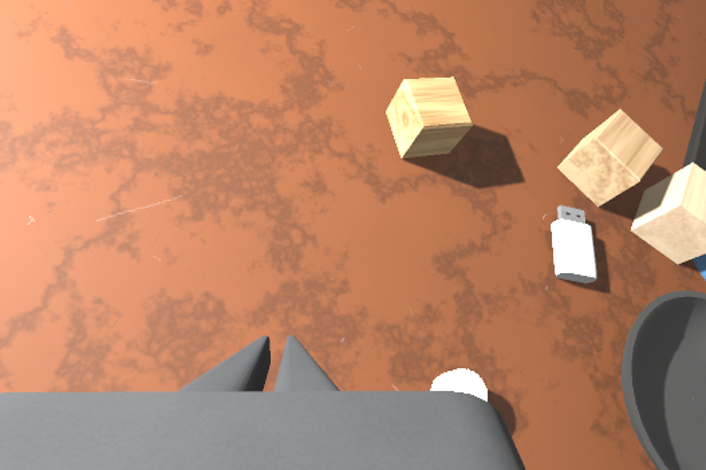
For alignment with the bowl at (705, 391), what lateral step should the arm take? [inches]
7.5 inches to the right
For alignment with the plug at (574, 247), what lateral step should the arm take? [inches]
5.1 inches to the right
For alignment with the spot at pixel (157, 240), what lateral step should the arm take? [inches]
2.1 inches to the left
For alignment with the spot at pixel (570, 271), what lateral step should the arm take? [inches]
5.0 inches to the right
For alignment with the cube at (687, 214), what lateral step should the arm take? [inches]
7.3 inches to the right
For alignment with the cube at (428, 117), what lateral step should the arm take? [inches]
2.2 inches to the right
